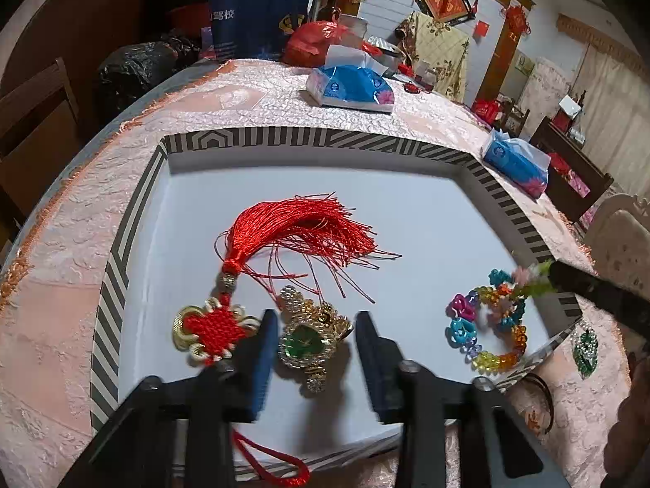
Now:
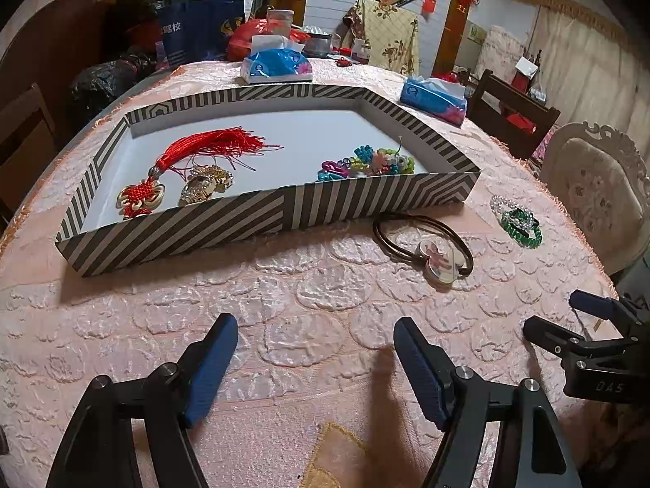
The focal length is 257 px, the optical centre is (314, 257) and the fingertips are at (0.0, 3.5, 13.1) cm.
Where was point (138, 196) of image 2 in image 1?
[219, 343]
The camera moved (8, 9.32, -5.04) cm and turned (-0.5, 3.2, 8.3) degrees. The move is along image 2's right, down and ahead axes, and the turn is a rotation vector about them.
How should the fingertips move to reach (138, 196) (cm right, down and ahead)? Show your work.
In image 1: (219, 343)
Lens distortion: too large to triangulate
Estimated depth ≈ 16.1 cm
Right of the camera ≈ -13.7 cm
Down from the camera ≈ -4.8 cm
From the fingertips = (right, down, depth) − fingertips = (-13.7, -4.8, 16.1) − (0.0, 3.5, 13.1) = (-13.7, -8.3, 3.0) cm
Is that point where the fingertips would close? no
